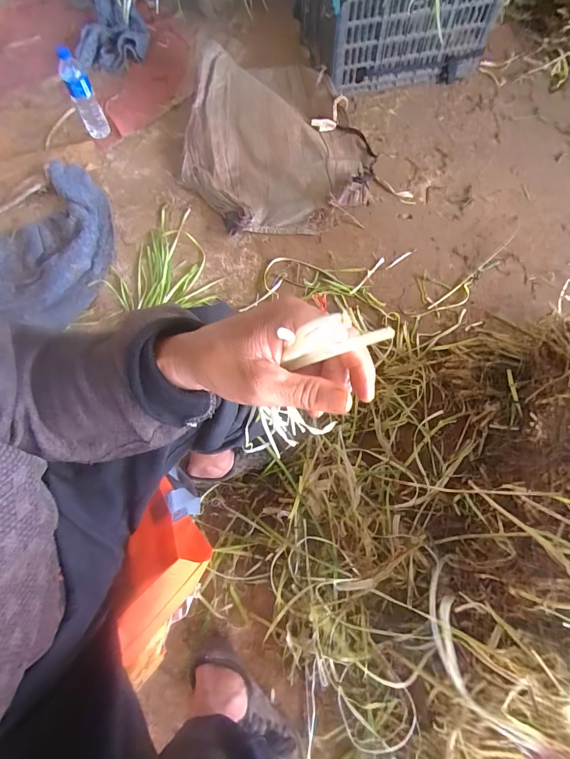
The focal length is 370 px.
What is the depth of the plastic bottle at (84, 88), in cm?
99.2
